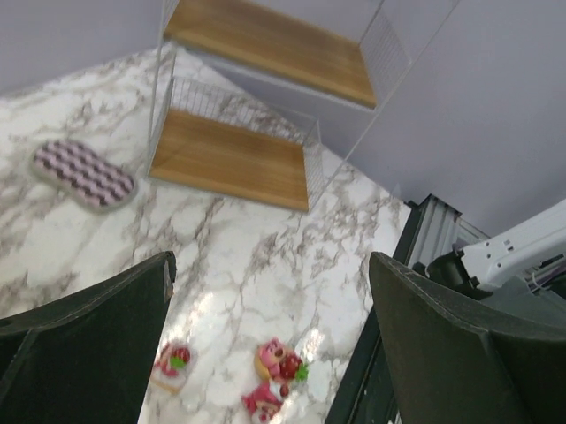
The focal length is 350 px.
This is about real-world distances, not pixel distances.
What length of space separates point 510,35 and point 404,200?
0.406 meters

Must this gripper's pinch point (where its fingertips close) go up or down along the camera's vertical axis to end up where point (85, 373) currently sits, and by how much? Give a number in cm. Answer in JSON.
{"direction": "down", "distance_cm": 2.0}

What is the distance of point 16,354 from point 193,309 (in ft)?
1.439

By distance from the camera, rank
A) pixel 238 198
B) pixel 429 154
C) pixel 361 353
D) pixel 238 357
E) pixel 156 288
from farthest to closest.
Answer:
pixel 429 154 → pixel 238 198 → pixel 361 353 → pixel 238 357 → pixel 156 288

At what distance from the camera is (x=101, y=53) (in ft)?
2.273

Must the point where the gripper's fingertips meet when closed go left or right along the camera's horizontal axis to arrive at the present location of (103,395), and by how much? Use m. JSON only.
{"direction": "left", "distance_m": 0.043}

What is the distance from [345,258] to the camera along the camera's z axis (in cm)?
64.0

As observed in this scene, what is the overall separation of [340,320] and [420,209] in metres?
0.416

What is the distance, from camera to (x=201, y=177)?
0.611 m

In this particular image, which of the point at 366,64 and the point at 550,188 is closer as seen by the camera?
the point at 366,64

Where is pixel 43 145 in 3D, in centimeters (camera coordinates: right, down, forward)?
(-38.5, -11.3, 54.6)

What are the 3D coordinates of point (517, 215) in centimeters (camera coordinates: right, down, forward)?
(54.0, -0.3, 79.6)

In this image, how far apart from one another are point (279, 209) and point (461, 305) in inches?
22.36

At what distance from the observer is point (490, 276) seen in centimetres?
48.4

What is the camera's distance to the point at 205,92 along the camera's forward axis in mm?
777

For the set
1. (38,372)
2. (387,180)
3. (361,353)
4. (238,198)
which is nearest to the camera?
(38,372)

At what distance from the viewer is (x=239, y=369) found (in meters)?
0.456

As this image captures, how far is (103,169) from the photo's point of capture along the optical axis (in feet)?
1.773

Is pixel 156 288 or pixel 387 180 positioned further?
pixel 387 180

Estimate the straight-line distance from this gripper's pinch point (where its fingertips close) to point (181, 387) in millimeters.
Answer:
351

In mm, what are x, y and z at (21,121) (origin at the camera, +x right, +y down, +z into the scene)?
(-430, -155, 558)

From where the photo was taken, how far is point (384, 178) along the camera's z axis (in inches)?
34.40

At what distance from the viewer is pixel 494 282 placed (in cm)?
49.1

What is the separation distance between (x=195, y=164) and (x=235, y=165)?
75mm

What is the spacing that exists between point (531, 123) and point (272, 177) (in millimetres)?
520

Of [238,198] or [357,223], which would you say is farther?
[357,223]

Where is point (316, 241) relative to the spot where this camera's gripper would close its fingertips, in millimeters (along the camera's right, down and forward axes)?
(63, 28, 488)
